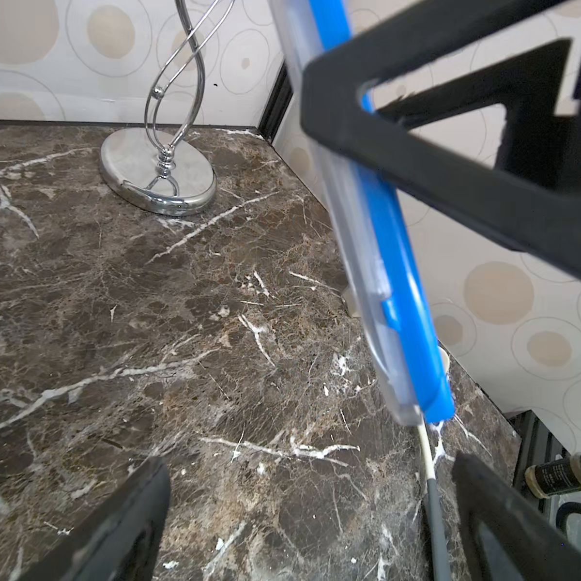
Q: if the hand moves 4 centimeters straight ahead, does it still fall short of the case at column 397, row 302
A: no
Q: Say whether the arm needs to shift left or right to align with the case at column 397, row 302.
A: Looks like right.
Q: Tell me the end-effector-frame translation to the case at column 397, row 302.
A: Move the gripper 2.4 centimeters right, 4.4 centimeters up and 1.7 centimeters forward.
